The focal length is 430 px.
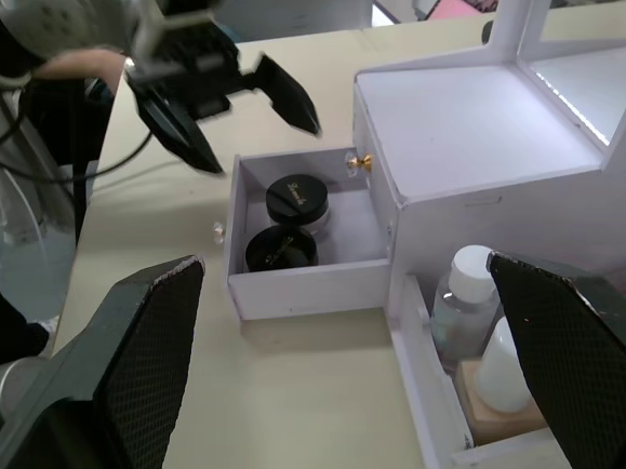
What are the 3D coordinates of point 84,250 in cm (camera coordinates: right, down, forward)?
(-20.9, 1.4, 38.5)

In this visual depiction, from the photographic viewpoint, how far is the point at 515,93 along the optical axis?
1.009 feet

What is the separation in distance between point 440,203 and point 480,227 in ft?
0.116

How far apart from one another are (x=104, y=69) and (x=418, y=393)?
0.846 meters

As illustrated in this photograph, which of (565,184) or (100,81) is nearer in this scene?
(565,184)

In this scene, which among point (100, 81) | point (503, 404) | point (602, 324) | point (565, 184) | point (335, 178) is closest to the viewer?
point (602, 324)

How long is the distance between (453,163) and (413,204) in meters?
0.045

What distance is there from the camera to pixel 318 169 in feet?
1.275

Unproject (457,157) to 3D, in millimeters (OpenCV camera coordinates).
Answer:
(88, -47, 258)

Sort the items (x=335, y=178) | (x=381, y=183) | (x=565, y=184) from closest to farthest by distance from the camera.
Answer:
(x=565, y=184), (x=381, y=183), (x=335, y=178)

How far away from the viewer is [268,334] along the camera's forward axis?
0.316 metres

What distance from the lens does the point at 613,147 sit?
8.63 inches

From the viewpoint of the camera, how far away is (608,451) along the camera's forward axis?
6.5 centimetres

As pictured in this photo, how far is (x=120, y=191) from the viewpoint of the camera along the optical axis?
1.441 ft

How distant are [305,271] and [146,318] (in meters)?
0.218

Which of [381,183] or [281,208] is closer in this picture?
[381,183]

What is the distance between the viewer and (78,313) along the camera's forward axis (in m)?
0.337

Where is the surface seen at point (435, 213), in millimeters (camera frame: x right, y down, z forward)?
(68, -12, 236)

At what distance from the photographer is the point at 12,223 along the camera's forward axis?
1.086m

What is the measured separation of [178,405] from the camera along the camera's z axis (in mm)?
83

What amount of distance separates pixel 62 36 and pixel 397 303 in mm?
309

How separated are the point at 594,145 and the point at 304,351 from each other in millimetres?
227
